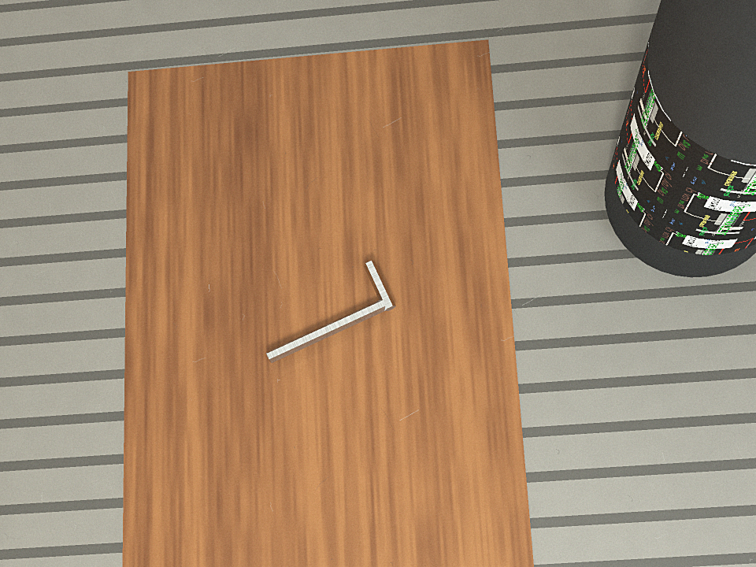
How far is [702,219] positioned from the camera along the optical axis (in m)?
0.478

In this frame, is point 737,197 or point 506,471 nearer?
point 737,197

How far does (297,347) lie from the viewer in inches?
22.19

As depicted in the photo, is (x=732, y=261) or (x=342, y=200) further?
(x=342, y=200)

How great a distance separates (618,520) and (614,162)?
0.173 meters

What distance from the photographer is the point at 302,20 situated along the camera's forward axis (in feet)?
2.032

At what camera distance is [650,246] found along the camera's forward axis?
1.770ft

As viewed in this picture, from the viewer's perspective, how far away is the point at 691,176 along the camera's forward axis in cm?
44.3

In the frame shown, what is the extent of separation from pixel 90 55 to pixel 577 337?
0.315 m

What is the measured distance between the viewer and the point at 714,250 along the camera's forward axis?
1.692 feet

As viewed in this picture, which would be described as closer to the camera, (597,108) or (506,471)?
(506,471)

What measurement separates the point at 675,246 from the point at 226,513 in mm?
255

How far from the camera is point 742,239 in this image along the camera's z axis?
501mm

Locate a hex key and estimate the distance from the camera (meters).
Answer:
[343,321], 0.564 meters

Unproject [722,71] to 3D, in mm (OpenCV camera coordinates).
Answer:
(113, -70, 362)

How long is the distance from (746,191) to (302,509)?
0.855ft

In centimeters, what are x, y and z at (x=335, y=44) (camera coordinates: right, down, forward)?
(-2.4, -13.3, 61.4)

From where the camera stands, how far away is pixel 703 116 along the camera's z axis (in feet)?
1.298
